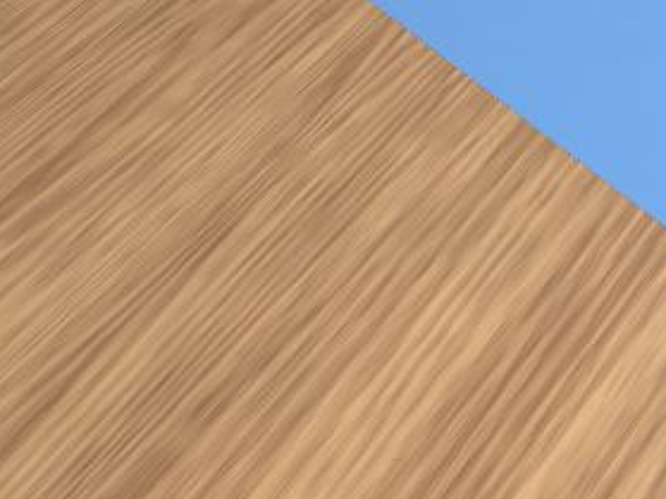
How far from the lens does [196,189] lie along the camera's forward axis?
0.54 m

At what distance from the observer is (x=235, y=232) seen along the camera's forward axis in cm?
50.9

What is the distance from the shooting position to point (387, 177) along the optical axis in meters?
0.51

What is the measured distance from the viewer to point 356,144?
53.6 cm
